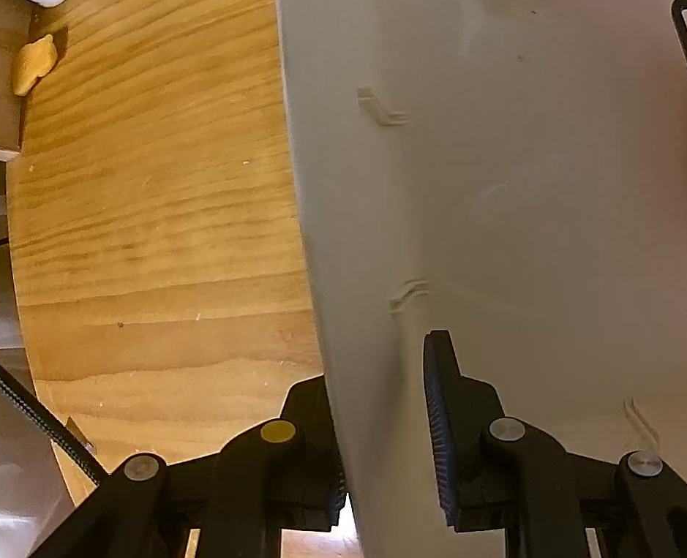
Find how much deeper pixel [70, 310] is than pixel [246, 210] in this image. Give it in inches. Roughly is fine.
2 inches.
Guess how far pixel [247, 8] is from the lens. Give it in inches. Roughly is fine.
11 inches.
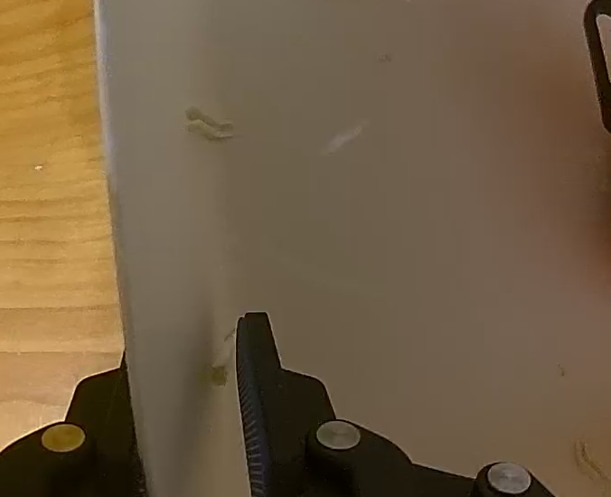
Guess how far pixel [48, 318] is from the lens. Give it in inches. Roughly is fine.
10 inches.
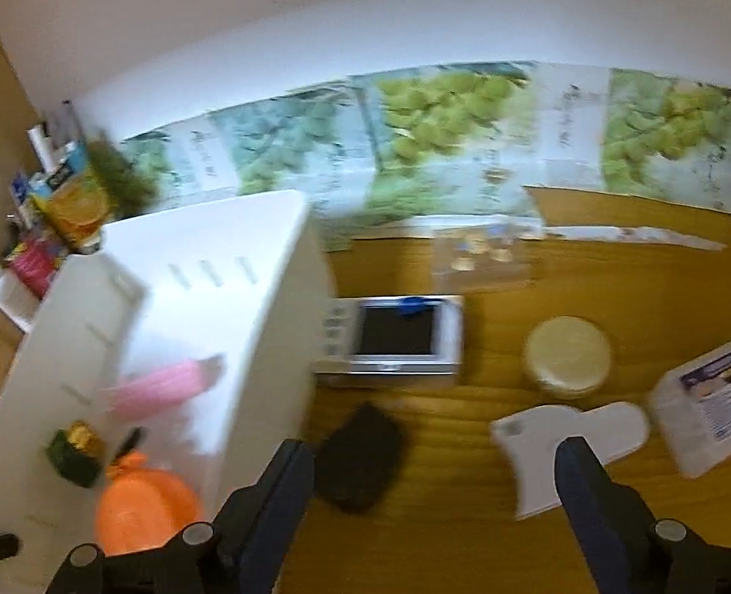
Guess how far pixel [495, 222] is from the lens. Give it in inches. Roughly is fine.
13 inches.
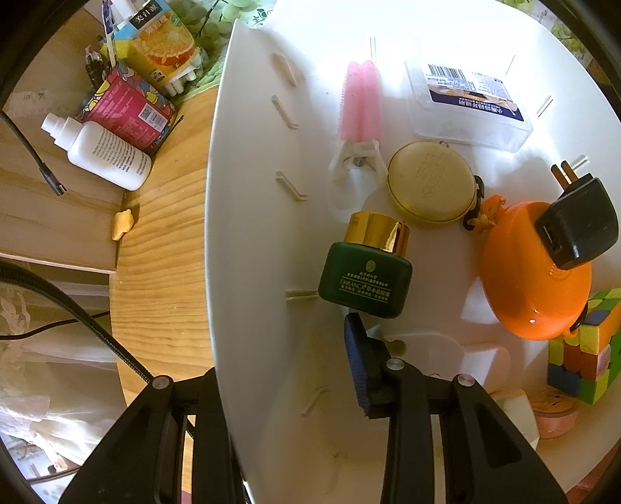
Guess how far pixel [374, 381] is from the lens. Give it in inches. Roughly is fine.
3 inches.
